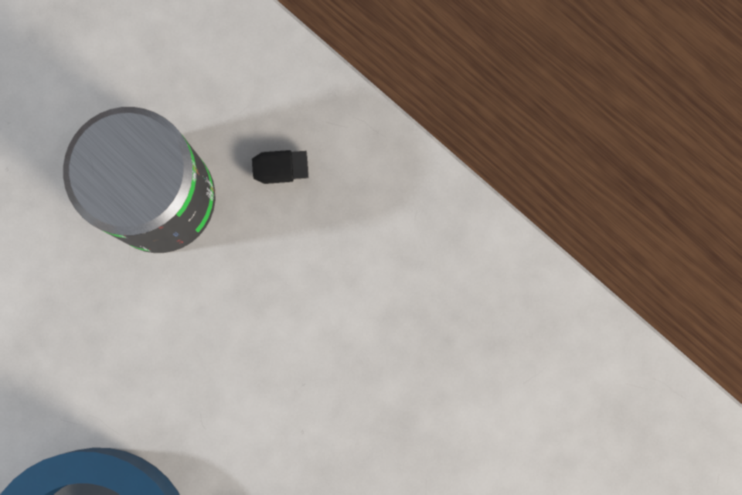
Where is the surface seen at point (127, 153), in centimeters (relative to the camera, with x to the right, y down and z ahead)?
(-12.3, -4.8, 76.2)

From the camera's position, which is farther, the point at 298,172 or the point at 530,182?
the point at 530,182

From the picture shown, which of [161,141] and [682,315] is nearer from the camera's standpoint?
[161,141]

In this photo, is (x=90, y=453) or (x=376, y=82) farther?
(x=376, y=82)

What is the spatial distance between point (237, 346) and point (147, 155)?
0.519 ft

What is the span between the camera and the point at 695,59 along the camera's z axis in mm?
1639

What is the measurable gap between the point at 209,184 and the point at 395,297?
4.99 inches

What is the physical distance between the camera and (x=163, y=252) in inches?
34.30

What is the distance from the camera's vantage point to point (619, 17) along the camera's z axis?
1643mm

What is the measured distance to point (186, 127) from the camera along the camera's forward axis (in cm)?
88.7

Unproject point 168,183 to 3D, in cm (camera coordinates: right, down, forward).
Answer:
(-10.2, -3.2, 76.1)

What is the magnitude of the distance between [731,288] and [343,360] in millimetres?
846

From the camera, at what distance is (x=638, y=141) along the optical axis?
1631 millimetres

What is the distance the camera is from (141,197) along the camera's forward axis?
2.494 ft

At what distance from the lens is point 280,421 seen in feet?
2.862

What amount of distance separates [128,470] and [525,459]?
0.227 m

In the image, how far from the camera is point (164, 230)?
783 millimetres
